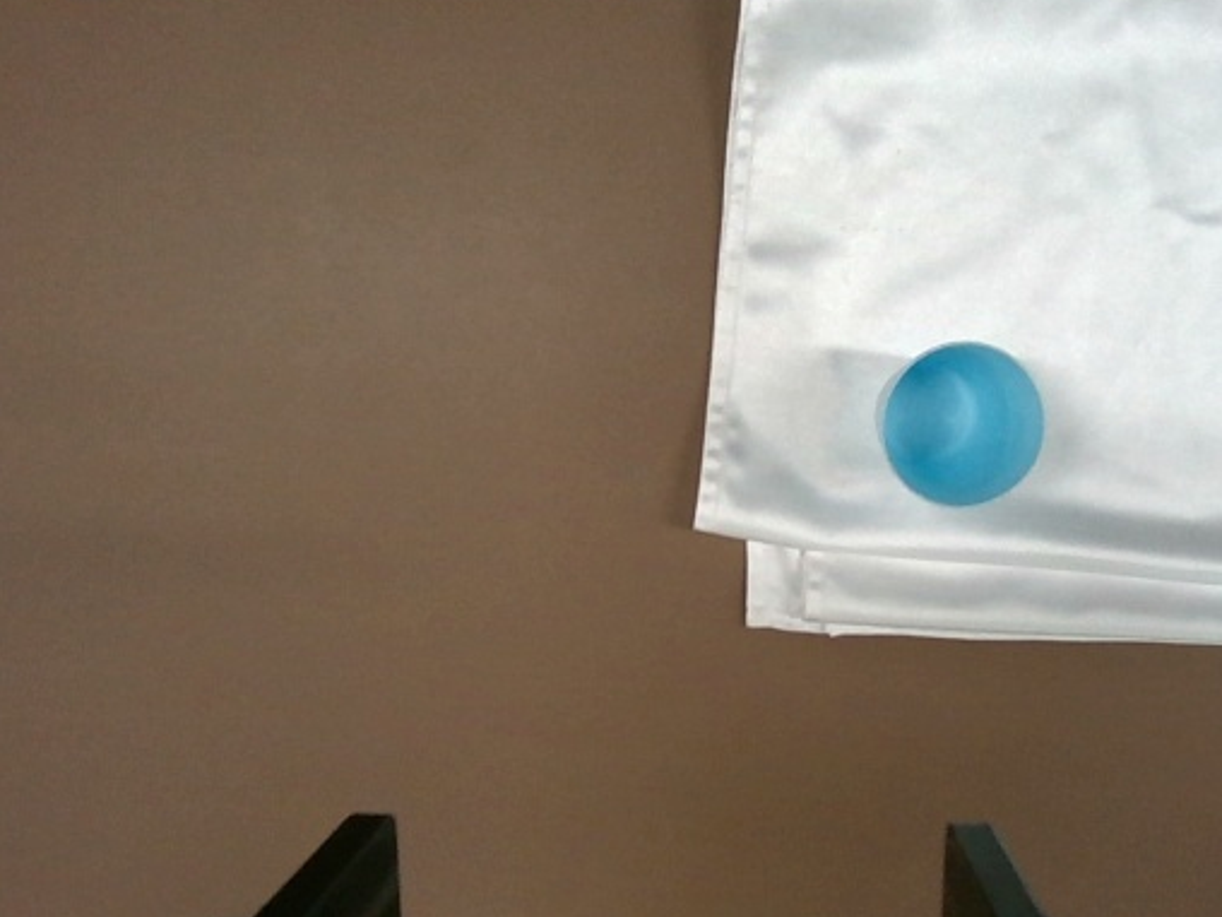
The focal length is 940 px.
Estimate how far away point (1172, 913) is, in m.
0.556
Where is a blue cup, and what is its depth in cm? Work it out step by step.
Location: (961, 417)
Edges: (926, 352), (997, 494)
Span in the image = √((997 − 926)² + (494 − 352)²) = 159 px
Actual span ≈ 8.0 cm
Depth = focal length × actual span / span in the image = 940 × 8.0 / 159 = 47.3 cm
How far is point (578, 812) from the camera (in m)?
0.547
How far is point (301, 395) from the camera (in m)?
0.507
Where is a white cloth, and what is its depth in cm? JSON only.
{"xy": [1182, 172], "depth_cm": 48.3}
